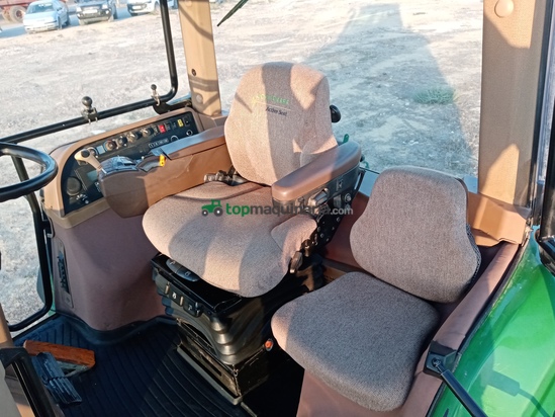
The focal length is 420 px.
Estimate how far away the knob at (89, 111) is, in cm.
157.0
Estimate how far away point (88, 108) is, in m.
1.546
